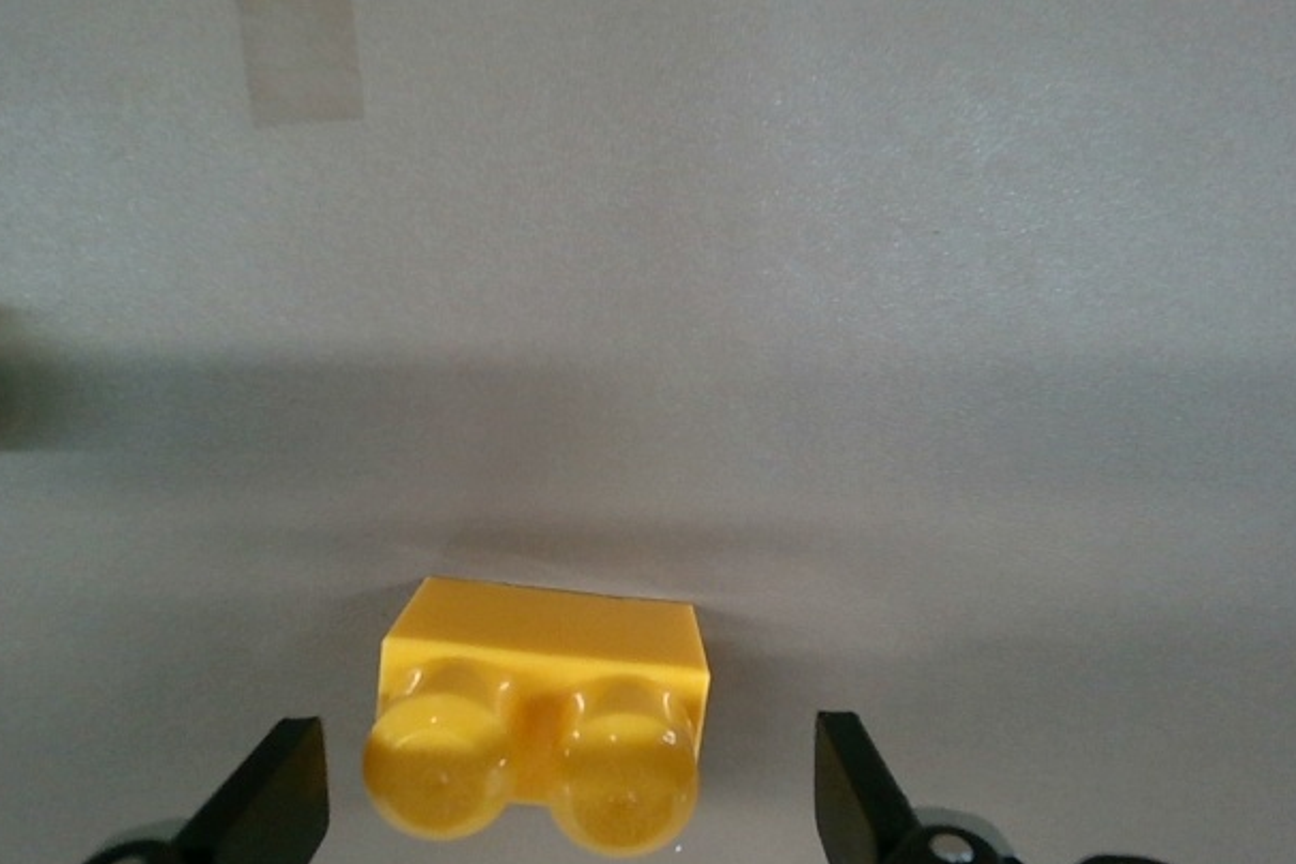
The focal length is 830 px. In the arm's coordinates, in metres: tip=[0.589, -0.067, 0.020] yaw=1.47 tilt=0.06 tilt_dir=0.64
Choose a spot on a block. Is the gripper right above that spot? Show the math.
Block: at (546, 719)
Where the gripper would land: (574, 731)
Error right in the image ≈ -0.006 m
Error up in the image ≈ 0.005 m
Image right, in the arm's axes = (cos(yaw), sin(yaw)) = (cos(1.47), sin(1.47)) = (0.101, 0.995)
Image up, in the arm's axes = (-sin(yaw), cos(yaw)) = (-0.995, 0.101)
Move = error right × image right + error up × image up = -0.006 × (0.101, 0.995) + 0.005 × (-0.995, 0.101) = (-0.006, -0.005) m
New position = tip + move = (0.589, -0.067) + (-0.006, -0.005) = (0.583, -0.072) m
Length of the move = √((-0.006)² + (-0.005)²) = 0.008 m
Lined up (within 0.02 m)? 0.008 < 0.02, so yes
